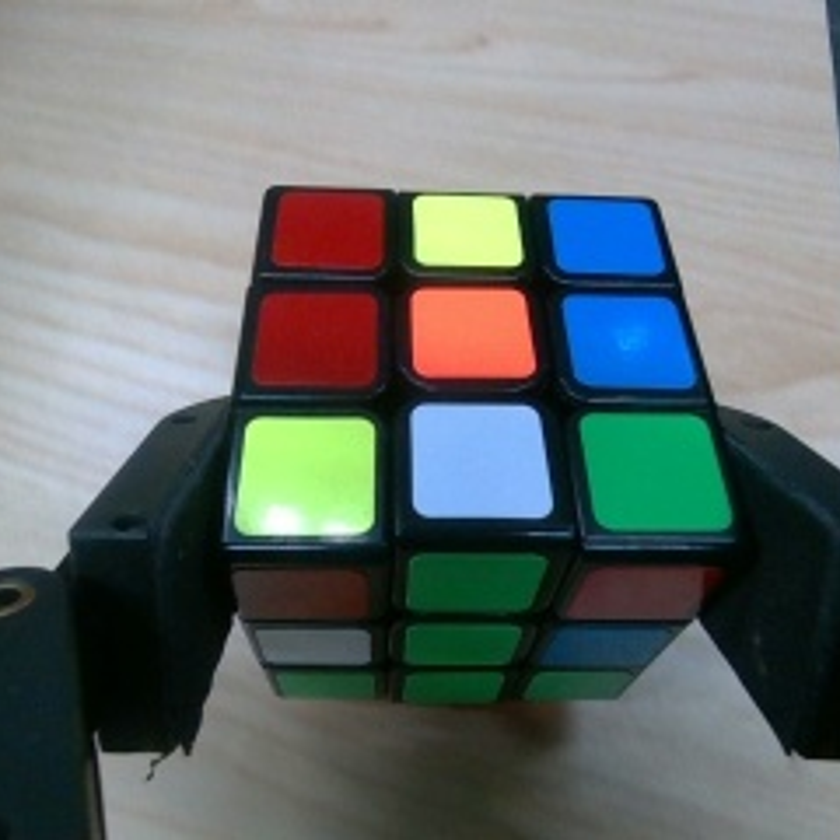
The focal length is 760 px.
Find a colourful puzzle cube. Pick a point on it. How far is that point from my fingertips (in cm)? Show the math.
Where the fingertips would meet: at (443, 463), depth ≈ 11.2 cm
Colourful puzzle cube: at (484, 523), depth ≈ 7.1 cm
Forward = object depth - fingertip depth = 7.1 - 11.2 = -4.1 cm
Right of the fingertips ≈ 0.1 cm
Down from the fingertips ≈ 0.3 cm
Total distance = sqrt(forward^2 + right^2 + down^2) = sqrt((-4.1)^2 + 0.1^2 + 0.3^2) = 4.1 cm
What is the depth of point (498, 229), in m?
0.092
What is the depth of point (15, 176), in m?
0.201
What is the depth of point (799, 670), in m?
0.070
